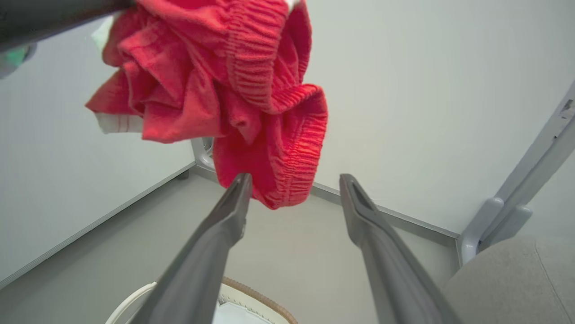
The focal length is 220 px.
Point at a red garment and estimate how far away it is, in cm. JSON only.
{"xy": [210, 55], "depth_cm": 9.3}
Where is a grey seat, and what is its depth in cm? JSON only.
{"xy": [512, 287], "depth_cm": 29.5}
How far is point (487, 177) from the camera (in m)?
0.540
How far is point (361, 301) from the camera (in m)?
0.539
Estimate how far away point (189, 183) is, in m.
0.856
